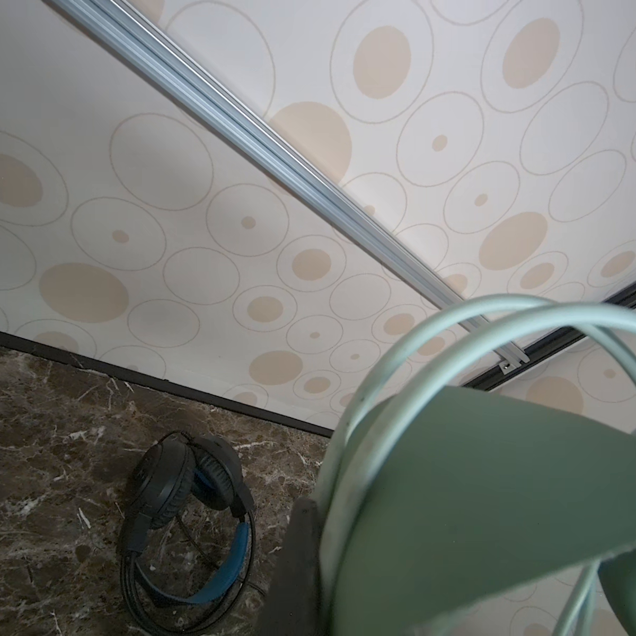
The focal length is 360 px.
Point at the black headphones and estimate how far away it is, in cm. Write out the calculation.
Position in the image: (190, 465)
Edges: (121, 533), (253, 533)
Size in pixels = 253 − 121 = 132 px
Actual size ≈ 18.3 cm
Distance = focal length × actual size ÷ size in pixels = 360 × 18.3 ÷ 132 = 49.9 cm
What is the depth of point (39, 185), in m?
0.383
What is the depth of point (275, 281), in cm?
53.8
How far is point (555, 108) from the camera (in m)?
0.413
